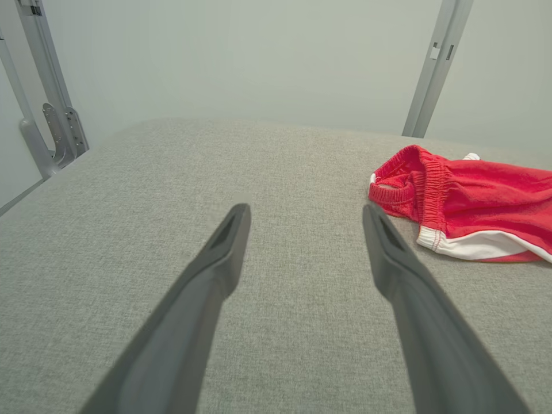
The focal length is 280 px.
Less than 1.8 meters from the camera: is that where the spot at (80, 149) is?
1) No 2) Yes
2

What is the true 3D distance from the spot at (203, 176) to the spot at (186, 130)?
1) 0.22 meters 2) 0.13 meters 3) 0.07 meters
2

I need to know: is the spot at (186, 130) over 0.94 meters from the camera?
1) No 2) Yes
1

